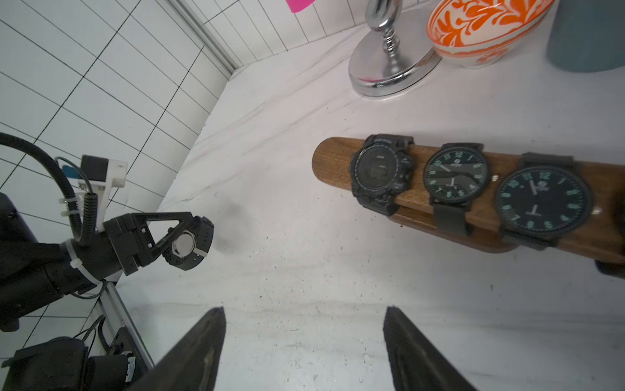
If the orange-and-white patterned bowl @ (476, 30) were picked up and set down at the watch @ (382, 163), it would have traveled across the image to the left.
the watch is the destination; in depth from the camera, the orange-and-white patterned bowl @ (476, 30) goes closer
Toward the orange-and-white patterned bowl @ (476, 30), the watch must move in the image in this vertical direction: up.
